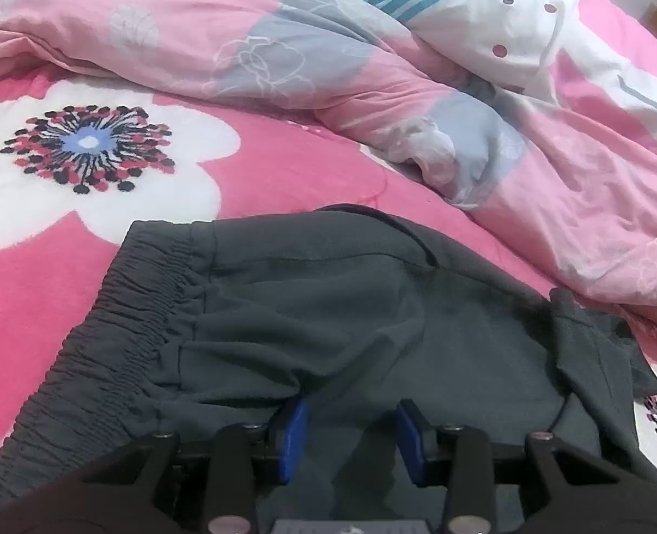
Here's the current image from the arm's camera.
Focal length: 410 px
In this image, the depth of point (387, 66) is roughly 17.5 inches.
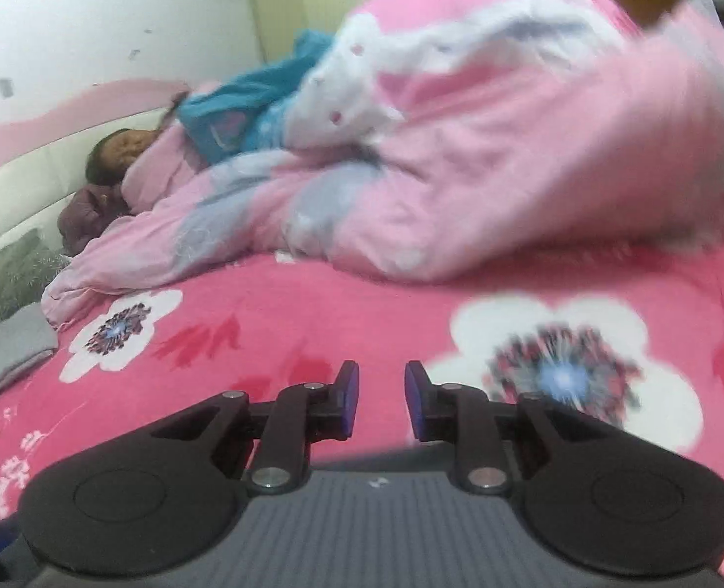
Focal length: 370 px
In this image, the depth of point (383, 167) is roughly 21.4 inches.
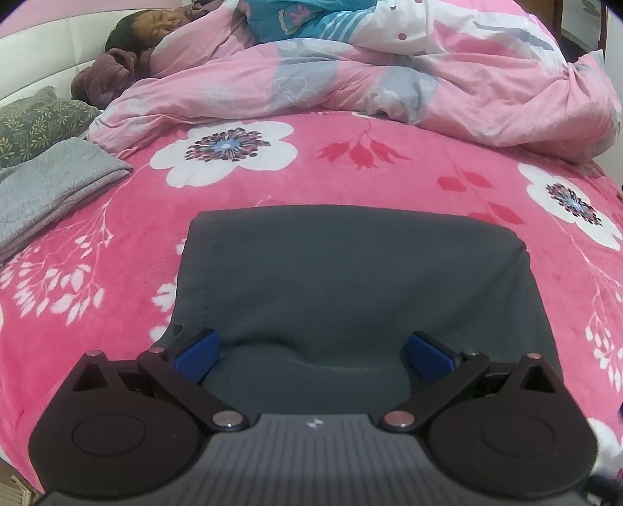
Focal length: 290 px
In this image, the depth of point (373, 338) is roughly 5.4 inches.
